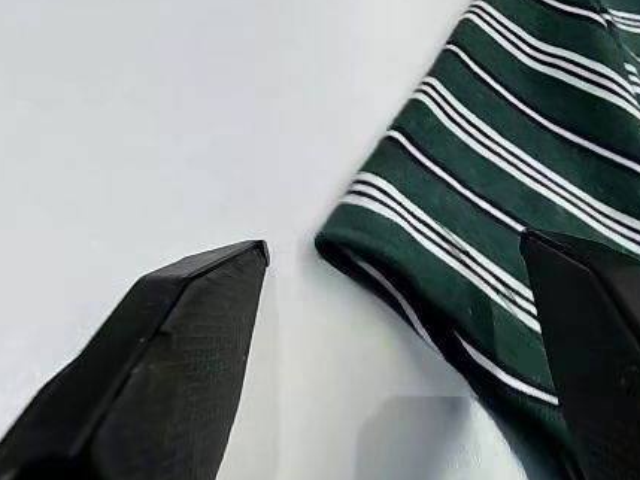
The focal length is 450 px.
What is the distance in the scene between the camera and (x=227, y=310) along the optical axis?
3.28 inches

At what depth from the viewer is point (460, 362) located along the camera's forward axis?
0.113m

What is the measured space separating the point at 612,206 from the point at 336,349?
9.6 centimetres

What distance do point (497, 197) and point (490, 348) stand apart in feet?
0.156

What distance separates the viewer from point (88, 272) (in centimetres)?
11.6

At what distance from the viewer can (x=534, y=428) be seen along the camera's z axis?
0.104 meters

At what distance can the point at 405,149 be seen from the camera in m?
0.136

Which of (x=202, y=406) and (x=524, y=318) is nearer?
(x=202, y=406)

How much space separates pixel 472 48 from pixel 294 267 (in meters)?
0.105

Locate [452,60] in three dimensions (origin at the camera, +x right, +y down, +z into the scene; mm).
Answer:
(47, -64, 155)

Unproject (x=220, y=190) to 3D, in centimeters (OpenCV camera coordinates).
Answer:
(-2.8, -1.4, 13.0)

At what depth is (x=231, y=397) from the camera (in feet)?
0.281

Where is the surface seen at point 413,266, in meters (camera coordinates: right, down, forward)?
(0.025, 0.007, 0.117)

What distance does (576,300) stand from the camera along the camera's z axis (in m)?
0.070

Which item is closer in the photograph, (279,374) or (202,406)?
(202,406)

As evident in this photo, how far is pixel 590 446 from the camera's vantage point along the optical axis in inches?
2.65

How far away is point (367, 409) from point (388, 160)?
0.070 metres

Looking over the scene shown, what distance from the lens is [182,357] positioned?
0.068 metres

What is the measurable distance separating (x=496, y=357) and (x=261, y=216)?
0.235ft

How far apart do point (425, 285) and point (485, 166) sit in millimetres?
48
